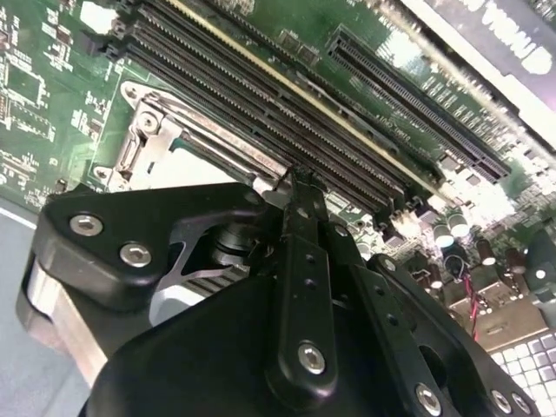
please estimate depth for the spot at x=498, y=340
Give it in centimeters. 17.2 cm
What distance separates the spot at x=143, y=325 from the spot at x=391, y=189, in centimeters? 12.4 cm
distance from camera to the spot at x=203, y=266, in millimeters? 105 mm
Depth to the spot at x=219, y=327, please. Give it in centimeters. 6.8 cm
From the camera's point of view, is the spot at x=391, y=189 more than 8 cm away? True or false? True
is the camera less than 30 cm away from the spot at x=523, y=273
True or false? True
